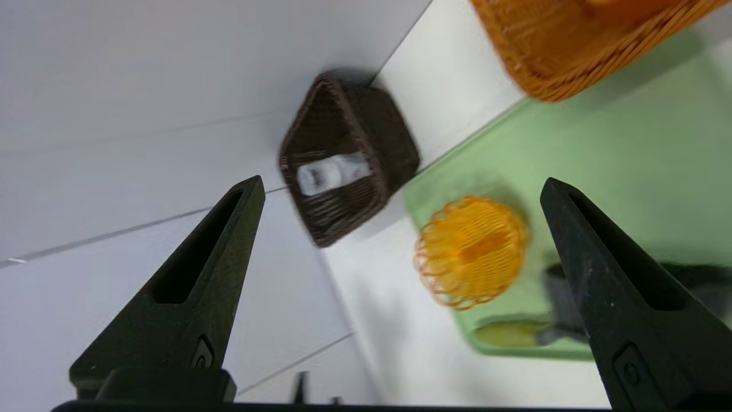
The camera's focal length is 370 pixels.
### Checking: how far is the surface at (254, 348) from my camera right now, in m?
0.809

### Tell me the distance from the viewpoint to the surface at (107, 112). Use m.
0.385

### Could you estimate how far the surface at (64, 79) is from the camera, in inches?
12.7

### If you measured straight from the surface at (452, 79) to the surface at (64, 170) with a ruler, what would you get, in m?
0.487

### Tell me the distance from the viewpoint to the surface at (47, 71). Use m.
0.307

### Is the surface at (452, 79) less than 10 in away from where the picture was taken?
no

